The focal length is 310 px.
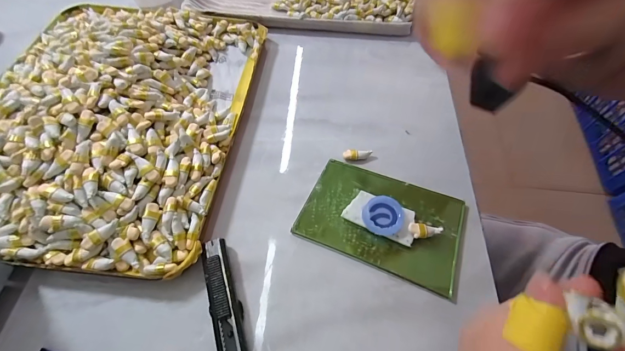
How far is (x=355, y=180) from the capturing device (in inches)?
8.73

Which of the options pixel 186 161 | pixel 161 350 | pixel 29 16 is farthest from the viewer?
pixel 29 16

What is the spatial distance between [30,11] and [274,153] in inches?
12.37

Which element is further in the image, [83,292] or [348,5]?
[348,5]

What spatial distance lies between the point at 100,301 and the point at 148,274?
3.4 centimetres

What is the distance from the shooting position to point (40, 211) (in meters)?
0.18

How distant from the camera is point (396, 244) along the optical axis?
0.647ft

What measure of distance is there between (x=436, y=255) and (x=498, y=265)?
0.21 meters

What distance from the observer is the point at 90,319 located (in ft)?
0.58

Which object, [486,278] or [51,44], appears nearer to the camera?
[486,278]

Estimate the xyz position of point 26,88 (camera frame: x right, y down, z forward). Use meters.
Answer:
(-0.206, -0.063, 0.222)

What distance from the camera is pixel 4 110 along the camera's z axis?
21.3 centimetres

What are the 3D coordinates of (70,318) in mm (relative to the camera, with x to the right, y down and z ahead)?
(-138, 82, 175)

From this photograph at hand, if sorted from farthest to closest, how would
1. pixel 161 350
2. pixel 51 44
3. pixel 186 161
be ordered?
pixel 51 44
pixel 186 161
pixel 161 350

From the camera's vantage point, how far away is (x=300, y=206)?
0.704 ft

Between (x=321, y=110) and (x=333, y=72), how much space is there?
4.9 cm

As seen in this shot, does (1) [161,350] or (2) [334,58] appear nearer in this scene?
(1) [161,350]

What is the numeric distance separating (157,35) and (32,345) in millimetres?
229

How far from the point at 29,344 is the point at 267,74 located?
0.24 m

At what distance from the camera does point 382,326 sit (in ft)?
0.58

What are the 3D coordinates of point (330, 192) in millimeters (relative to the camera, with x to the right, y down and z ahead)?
(13, 12, 214)

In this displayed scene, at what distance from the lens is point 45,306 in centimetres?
17.8

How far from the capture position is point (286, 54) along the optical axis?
0.959ft
